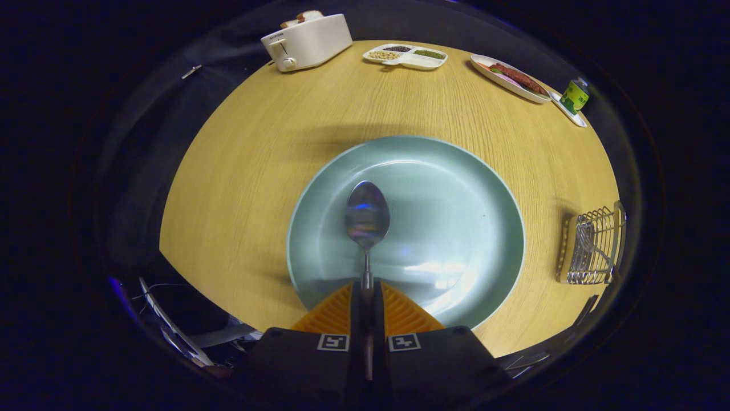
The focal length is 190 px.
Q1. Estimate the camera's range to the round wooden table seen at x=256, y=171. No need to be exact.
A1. 21 cm

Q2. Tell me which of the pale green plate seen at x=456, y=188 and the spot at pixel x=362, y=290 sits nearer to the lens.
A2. the spot at pixel x=362, y=290

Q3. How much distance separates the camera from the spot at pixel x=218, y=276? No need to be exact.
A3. 18 cm

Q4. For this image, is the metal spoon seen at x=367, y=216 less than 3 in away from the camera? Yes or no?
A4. no

